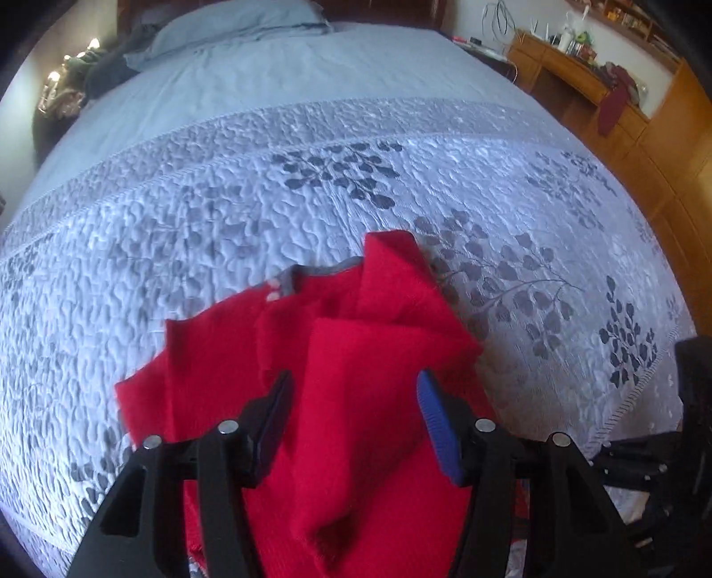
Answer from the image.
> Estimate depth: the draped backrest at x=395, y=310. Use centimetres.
This photo doesn't show any draped backrest.
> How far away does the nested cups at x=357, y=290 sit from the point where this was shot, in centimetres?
No nested cups in view, so I can't say.
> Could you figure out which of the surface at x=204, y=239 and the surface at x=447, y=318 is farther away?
That would be the surface at x=204, y=239.
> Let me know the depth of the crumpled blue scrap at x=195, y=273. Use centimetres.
The camera can't see the crumpled blue scrap from here.
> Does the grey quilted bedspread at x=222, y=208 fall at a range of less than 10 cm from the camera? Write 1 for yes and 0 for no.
0
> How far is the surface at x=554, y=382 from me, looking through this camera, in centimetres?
21.5 cm or so.
